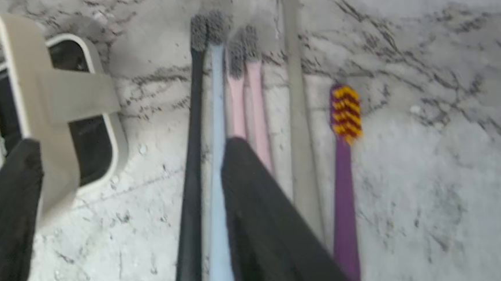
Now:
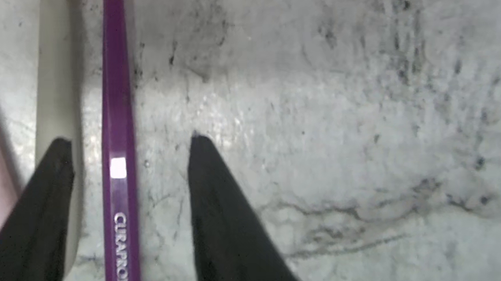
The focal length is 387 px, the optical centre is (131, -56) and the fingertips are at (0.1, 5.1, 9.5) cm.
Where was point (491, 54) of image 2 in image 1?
out of view
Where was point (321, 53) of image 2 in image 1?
out of view
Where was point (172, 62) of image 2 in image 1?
[417, 225]
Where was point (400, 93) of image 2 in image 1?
out of view
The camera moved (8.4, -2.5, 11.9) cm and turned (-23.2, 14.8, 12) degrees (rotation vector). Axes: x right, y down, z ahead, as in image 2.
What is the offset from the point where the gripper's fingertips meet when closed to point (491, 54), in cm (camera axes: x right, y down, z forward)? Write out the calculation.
Same point in image 1: out of view, so can't triangulate
Estimated depth ≈ 13.0 cm
Right of the camera ≈ 12.1 cm
Down from the camera ≈ 3.5 cm
From the fingertips = (right, down, depth) - fingertips = (12.1, 3.5, 13.0) - (0.1, 5.1, 9.5) = (12.0, -1.6, 3.5) cm
Between the fingers? no
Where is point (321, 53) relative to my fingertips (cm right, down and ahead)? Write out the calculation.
Same point in image 1: out of view, so can't triangulate
Estimated depth ≈ 13.0 cm
Right of the camera ≈ 6.4 cm
Down from the camera ≈ 3.4 cm
From the fingertips = (right, down, depth) - fingertips = (6.4, 3.4, 13.0) - (0.1, 5.1, 9.5) = (6.3, -1.7, 3.5) cm
Between the fingers? no
